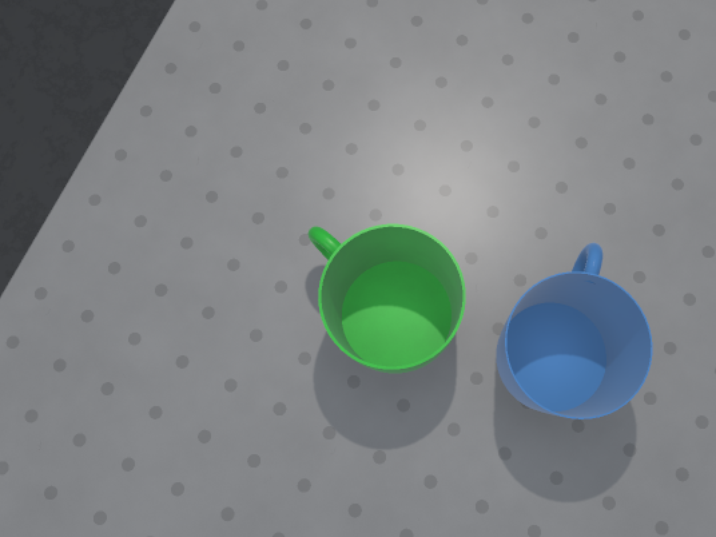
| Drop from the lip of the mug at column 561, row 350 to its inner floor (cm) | 9.5 cm |
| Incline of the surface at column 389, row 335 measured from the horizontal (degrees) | 0 deg |
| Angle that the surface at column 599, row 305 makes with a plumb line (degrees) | 3 deg |
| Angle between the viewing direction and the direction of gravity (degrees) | 12 deg |
